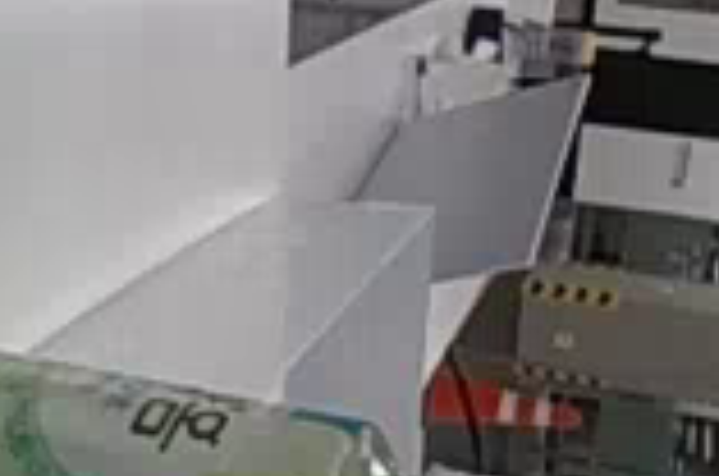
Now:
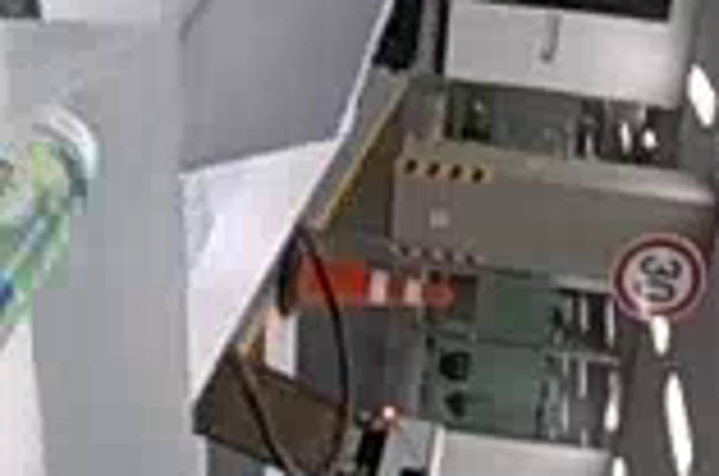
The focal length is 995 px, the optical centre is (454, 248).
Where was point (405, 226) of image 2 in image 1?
[529, 347]
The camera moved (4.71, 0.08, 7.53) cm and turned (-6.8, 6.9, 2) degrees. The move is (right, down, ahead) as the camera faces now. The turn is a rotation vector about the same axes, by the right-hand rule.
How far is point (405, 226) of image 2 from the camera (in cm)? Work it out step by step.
In image 1: (529, 347)
Lens distortion: small
With the camera's turn undone = (529, 347) rotated by (6.8, -6.9, -2) degrees = (410, 228)
Parallax in x = 410 − 405 = 5 px, too small to triangulate
Depth by eye ≈ 866.3 cm
